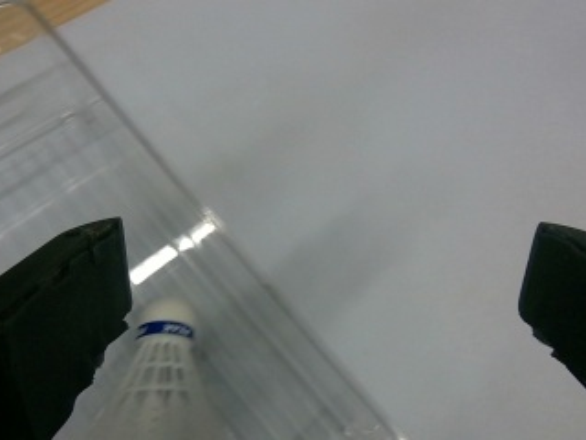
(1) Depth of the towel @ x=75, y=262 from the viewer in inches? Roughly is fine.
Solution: Can't see any towel
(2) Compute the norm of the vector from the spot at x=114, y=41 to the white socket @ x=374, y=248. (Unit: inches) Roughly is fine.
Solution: Not in this picture
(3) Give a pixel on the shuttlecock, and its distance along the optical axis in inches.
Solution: x=160, y=365, 8 inches
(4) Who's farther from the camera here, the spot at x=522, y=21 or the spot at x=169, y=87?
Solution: The spot at x=522, y=21
